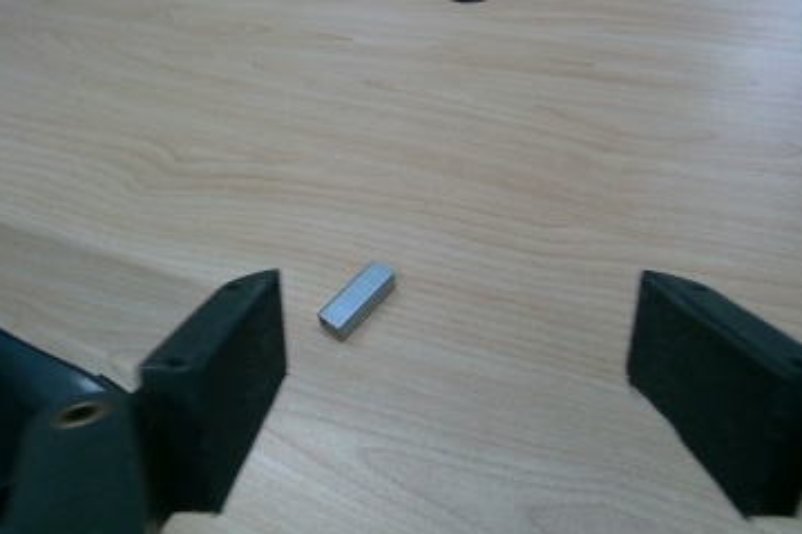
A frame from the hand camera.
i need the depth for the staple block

0.20 m

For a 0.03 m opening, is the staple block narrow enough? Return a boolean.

true

